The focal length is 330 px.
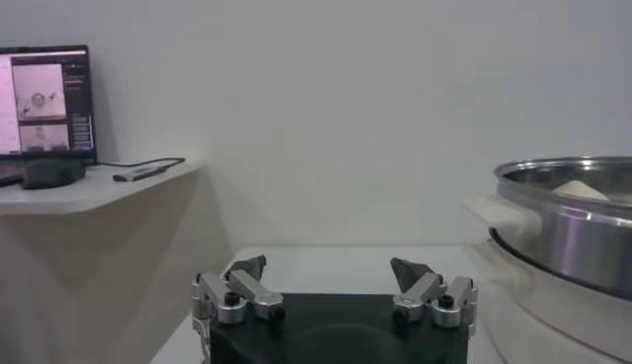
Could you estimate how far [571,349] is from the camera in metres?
0.284

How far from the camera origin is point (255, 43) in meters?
0.671

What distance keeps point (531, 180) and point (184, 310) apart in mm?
776

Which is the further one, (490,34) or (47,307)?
(47,307)

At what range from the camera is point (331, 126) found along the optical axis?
26.89 inches

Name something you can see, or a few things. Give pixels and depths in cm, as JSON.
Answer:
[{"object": "steamer", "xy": [573, 227], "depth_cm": 26.6}]

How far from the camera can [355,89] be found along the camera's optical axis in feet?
2.187

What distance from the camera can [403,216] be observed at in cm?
69.9

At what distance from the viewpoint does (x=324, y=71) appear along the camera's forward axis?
667mm

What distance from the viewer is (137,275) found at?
0.790m

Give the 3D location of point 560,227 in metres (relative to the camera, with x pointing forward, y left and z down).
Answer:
(0.274, -0.208, 0.034)

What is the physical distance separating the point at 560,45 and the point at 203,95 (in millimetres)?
718

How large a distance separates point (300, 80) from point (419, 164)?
0.989ft

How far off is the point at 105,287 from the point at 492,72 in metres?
1.008

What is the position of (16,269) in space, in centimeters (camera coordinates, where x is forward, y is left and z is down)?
(82.4, 76.5, 20.9)

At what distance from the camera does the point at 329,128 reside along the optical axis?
26.94 inches

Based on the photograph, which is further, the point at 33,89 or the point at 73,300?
the point at 73,300

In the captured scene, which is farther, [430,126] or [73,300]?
[73,300]
